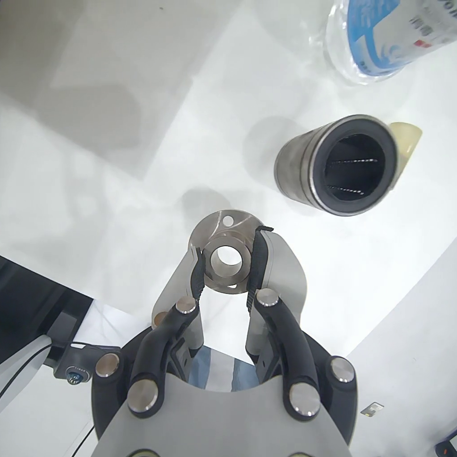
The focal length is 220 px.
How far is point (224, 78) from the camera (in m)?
0.152
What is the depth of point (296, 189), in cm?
13.6
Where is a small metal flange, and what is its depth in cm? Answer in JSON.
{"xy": [230, 271], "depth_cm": 12.5}
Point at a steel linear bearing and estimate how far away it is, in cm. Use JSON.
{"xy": [301, 169], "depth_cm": 11.9}
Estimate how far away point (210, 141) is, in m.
0.167
